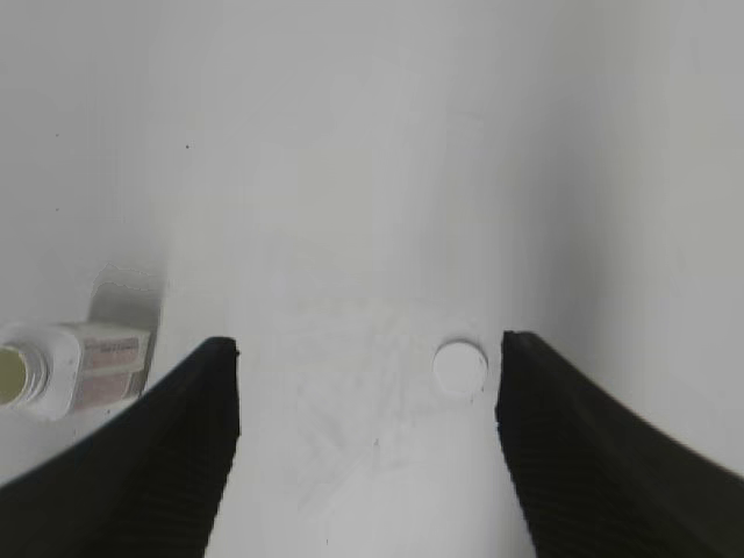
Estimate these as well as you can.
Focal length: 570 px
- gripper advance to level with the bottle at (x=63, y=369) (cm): 20.5
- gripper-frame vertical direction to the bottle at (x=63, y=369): down
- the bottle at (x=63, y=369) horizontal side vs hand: left
